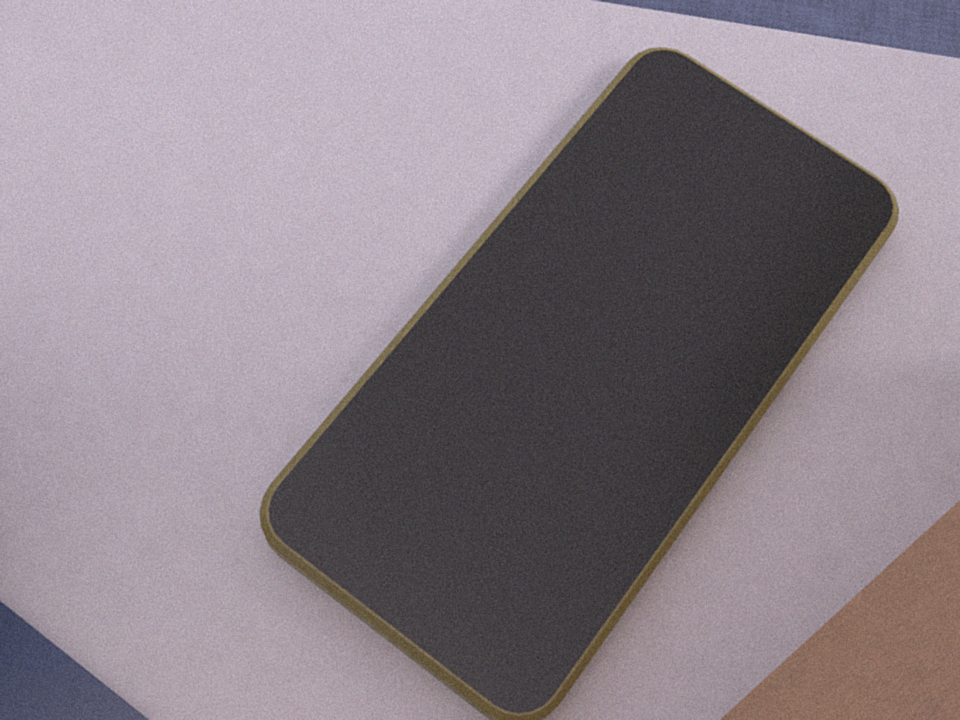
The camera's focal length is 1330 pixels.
- What depth does the camera see the phone at 579,383 at?
a) 53.1 centimetres b) 8.1 centimetres c) 28.4 centimetres d) 15.2 centimetres
- c
- What's the range from the camera to the spot at pixel 730,382?
a) 120.1 centimetres b) 13.9 centimetres c) 28.6 centimetres d) 58.6 centimetres
- c
- What's the camera's distance to the spot at pixel 837,10?
a) 147.5 centimetres b) 68.1 centimetres c) 100.2 centimetres d) 46.3 centimetres
- a
- Which of the two, the spot at pixel 451,549 or the spot at pixel 141,68, is further from the camera?
a) the spot at pixel 451,549 b) the spot at pixel 141,68
- b
